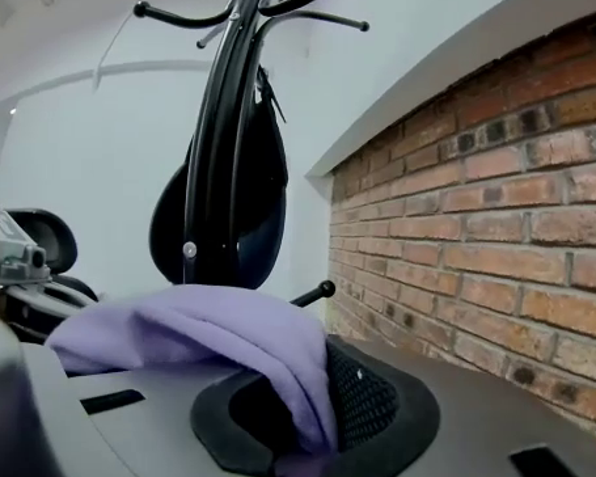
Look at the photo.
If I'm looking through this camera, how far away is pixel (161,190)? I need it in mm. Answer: about 963 mm
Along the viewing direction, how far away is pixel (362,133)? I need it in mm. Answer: about 518 mm
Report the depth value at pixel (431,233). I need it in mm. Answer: about 385 mm
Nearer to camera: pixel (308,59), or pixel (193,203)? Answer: pixel (193,203)
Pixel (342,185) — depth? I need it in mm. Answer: about 867 mm
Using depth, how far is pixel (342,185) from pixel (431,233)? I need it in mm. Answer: about 544 mm
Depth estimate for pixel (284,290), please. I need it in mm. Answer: about 972 mm
